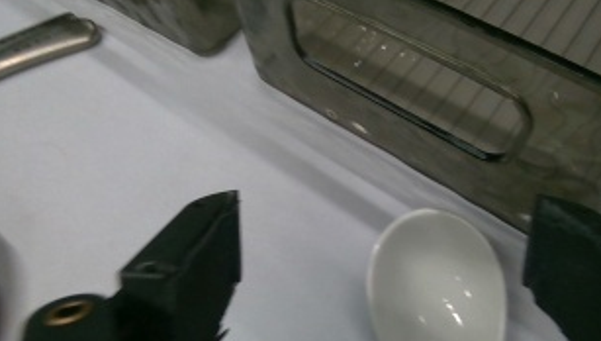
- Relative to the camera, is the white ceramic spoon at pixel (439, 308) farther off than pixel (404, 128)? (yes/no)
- No
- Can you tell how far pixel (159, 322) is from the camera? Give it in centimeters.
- 6.4 centimeters from the camera.
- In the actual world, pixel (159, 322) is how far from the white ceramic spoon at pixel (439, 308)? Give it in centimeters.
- Straight line: 8.9 centimeters.
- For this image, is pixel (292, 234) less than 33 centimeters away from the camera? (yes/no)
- Yes
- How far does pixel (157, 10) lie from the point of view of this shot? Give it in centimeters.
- Roughly 20.6 centimeters.
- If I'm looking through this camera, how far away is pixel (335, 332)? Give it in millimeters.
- Pixel (335, 332) sits about 139 millimeters away.
